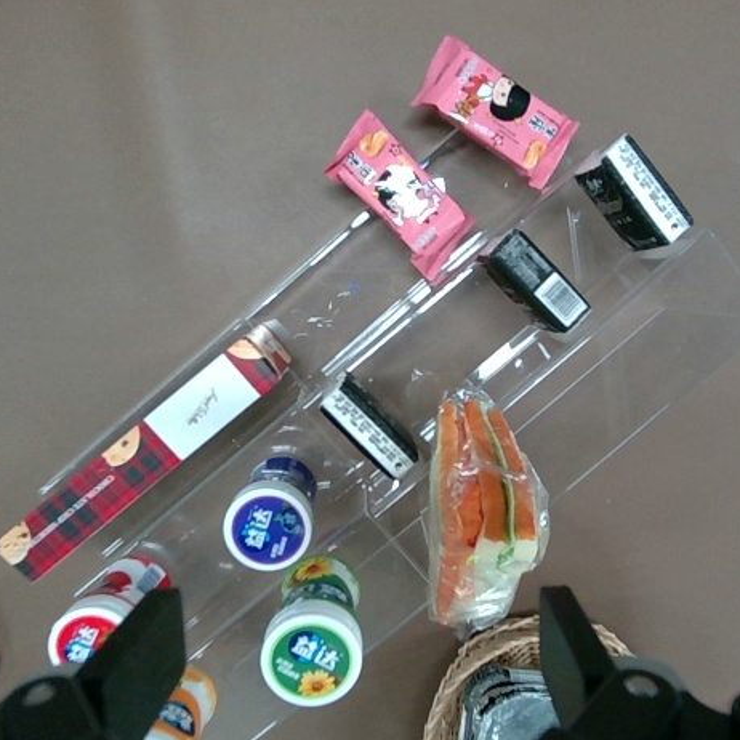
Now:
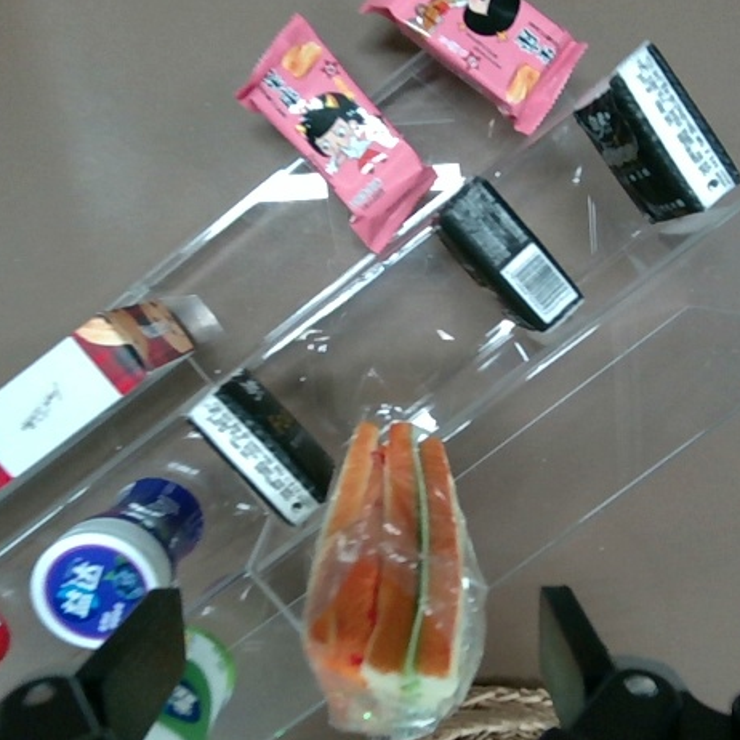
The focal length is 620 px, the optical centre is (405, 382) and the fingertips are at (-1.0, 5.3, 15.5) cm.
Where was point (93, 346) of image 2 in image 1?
[240, 360]
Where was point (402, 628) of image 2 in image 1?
[501, 517]
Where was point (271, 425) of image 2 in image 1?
[376, 409]
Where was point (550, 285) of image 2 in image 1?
[568, 300]
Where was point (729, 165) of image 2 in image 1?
[685, 213]
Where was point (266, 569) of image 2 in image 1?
[380, 511]
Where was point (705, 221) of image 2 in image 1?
[671, 251]
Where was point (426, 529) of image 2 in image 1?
[505, 463]
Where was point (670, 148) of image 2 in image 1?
[644, 203]
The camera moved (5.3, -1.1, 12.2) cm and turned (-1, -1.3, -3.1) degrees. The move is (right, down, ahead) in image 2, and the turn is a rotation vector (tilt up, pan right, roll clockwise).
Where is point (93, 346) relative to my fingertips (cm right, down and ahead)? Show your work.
Same point in image 1: (240, 360)
Lens distortion: small
Corrected for the turn = (240, 360) rotated by (1, 1.3, 3.1) degrees = (257, 341)
Disparity in x = 257 - 93 = 164 px
Pixels from centre = 257 - 405 = -148 px
Depth = (focal length * move right - pixels from centre * move ahead) / disparity = (620 * 5.3 - (-148) * 12.2) / 164 = (3286 - (-1805.6)) / 164 = 5091.6 / 164 = 31.0 cm
Right of the camera = (x - centre x) * depth / focal length = (93 - 405) * 31.0 / 620 = -15.6 cm
Down from the camera = (y - centre y) * depth / focal length = (346 - 382) * 31.0 / 620 = -1.8 cm
Offset = (right, down, depth) - fingertips = (-15.6, -1.8, 31.0) - (-1.0, 5.3, 15.5) = (-14.6, -7.1, 15.5) cm
Between the fingers? no
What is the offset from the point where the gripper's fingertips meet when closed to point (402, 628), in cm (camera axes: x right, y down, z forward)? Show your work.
Same point in image 1: (501, 517)
Lens distortion: small
Corrected for the turn = (501, 517) rotated by (1, 1.3, 3.1) degrees = (508, 512)
Disparity in y = 512 - 628 = -116 px
Pixels from centre = 512 - 382 = 130 px
Depth = (focal length * move down - pixels from centre * move ahead) / disparity = (620 * (-1.1) - 130 * 12.2) / (-116) = (-682 - 1586) / (-116) = -2268 / (-116) = 19.6 cm
Right of the camera = (x - centre x) * depth / focal length = (402 - 405) * 19.6 / 620 = -0.1 cm
Down from the camera = (y - centre y) * depth / focal length = (628 - 382) * 19.6 / 620 = 7.8 cm
Offset = (right, down, depth) - fingertips = (-0.1, 7.8, 19.6) - (-1.0, 5.3, 15.5) = (0.9, 2.5, 4.1) cm
Between the fingers? no
